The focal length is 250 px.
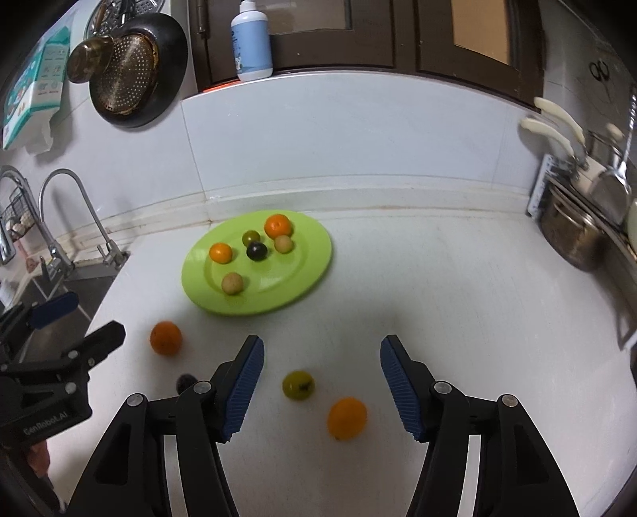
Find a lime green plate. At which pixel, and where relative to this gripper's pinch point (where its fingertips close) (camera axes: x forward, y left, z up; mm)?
(311, 263), offset (184, 15, 50)

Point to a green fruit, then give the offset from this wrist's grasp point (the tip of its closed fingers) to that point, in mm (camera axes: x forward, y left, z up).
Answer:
(299, 384), offset (62, 20, -57)

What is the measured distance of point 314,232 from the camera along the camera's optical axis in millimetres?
354

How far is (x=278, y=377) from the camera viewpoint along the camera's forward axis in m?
0.221

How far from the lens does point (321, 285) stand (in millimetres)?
304

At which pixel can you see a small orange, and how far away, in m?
[346,418], 0.165 m

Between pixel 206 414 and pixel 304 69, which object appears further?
pixel 304 69

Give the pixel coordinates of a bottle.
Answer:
(252, 40)

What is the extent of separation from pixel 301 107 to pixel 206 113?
15.7 cm

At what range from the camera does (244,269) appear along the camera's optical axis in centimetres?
32.7

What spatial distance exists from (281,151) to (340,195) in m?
0.127

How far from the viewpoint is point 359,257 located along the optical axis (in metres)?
0.337

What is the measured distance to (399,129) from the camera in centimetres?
33.8

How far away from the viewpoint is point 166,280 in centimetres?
32.8

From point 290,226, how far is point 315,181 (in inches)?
4.27

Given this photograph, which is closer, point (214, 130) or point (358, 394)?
point (358, 394)

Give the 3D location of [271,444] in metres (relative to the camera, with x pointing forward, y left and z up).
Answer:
(0.172, 0.043, -0.148)

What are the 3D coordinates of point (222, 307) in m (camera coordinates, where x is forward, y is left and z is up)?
(0.266, 0.115, -0.039)

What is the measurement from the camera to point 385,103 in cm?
30.8

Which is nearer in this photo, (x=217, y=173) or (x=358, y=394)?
(x=358, y=394)

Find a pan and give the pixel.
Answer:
(131, 80)

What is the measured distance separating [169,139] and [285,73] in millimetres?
231

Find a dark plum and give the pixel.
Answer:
(185, 382)
